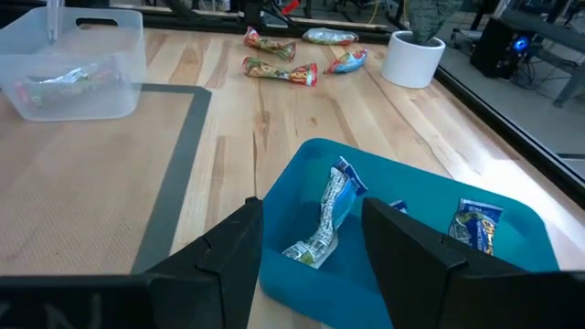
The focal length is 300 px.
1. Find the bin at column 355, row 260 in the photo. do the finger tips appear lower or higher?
The finger tips are higher in the photo.
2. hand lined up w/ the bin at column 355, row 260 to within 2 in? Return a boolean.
False
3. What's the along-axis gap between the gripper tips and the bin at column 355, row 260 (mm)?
107 mm in the pointing direction.
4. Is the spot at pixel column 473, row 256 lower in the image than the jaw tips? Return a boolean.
True.
